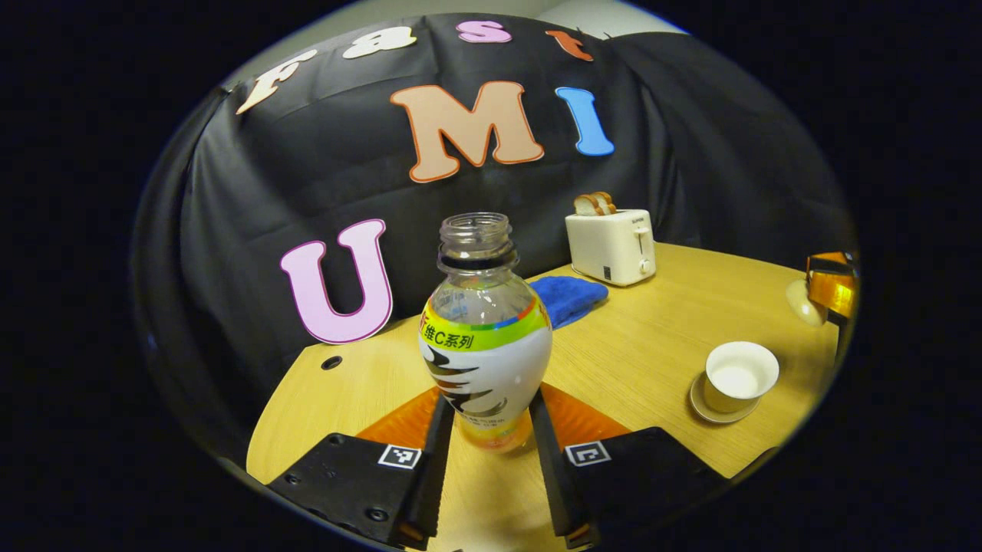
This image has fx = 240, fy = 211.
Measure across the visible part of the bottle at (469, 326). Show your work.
True size: about 4.9 cm
Edges: (421, 316), (551, 345)
Apparent size = sqrt((551 - 421)^2 + (345 - 316)^2) = 133 px
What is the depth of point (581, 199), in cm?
49.2
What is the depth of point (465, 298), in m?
0.08
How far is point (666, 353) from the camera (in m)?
0.22
